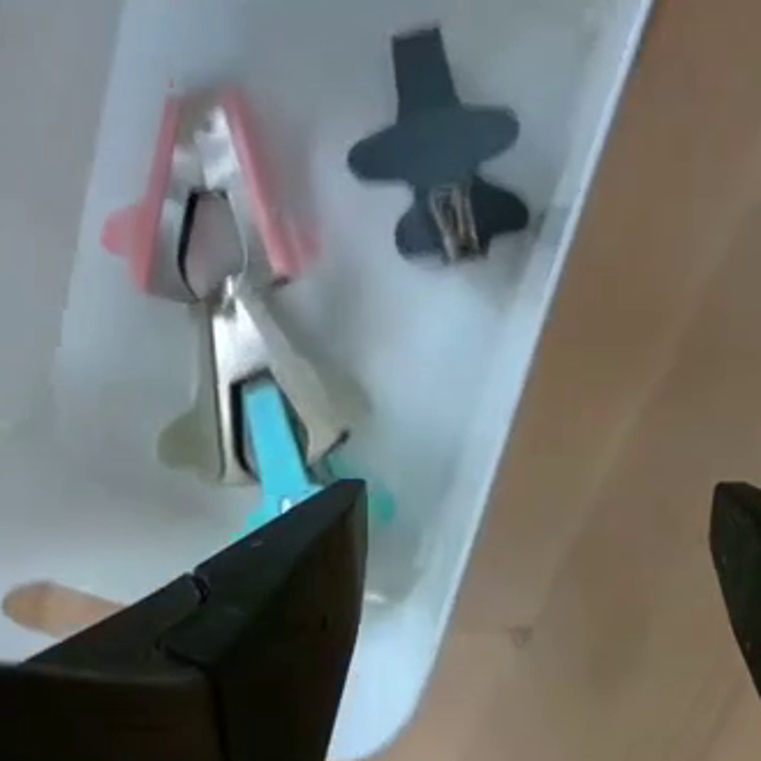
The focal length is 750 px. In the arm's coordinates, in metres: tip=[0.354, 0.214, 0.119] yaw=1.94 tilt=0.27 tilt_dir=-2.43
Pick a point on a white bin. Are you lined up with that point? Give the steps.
White bin: at (33, 324)
Spot straight below the gripper: (547, 431)
Error right in the picture ≈ -0.140 m
Error up in the picture ≈ 0.032 m
Picture right, in the arm's axes = (cos(yaw), sin(yaw)) = (cos(1.94), sin(1.94)) = (-0.361, 0.933)
Picture up, in the arm's axes = (-sin(yaw), cos(yaw)) = (-0.933, -0.361)
Move = error right * picture right + error up * picture up = -0.140 * (-0.361, 0.933) + 0.032 * (-0.933, -0.361) = (0.021, -0.142) m
Target = tip + move = (0.354, 0.214) + (0.021, -0.142) = (0.375, 0.072) m
Distance to move = sqrt(0.021^2 + (-0.142)^2) = 0.144 m
Lined up (within 0.02 m)? 0.144 >= 0.02, so no
